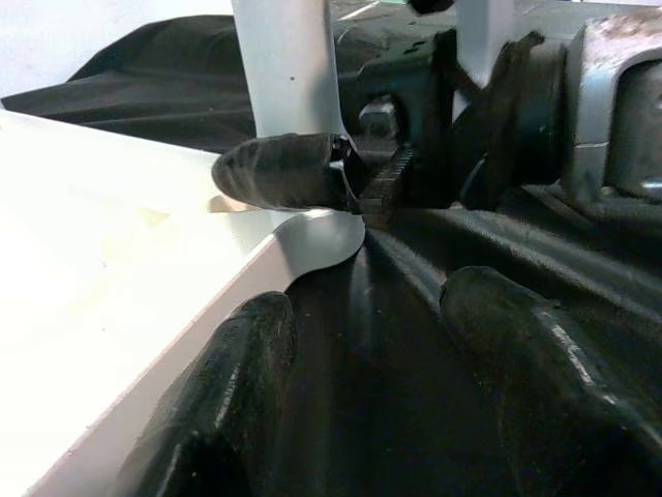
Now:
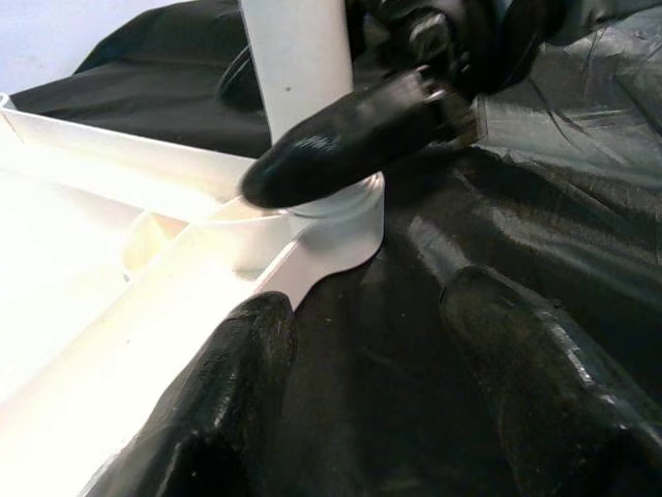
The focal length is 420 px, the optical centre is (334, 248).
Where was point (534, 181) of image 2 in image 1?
[514, 193]
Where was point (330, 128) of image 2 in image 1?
moved
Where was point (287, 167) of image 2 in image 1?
moved
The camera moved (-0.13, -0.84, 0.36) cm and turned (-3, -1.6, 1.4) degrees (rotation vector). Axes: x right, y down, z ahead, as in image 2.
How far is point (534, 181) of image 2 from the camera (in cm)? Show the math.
In image 1: (514, 193)
Lens distortion: small
Without the rotation = (514, 193) rotated by (3, 1.6, -1.4) degrees = (528, 165)
Disparity in y = 165 − 181 = -16 px
Pixels from centre = 165 − 248 = -83 px
Depth = (focal length × move down − pixels from centre × move ahead) ÷ disparity = (420 × (-0.84) − (-83) × 0.36) ÷ (-16) = (-352.8 − (-29.88)) ÷ (-16) = -322.92 ÷ (-16) = 20.2 cm
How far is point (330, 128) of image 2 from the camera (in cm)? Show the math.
In image 1: it moved, so can't triangulate
Depth by eye ≈ 12.3 cm
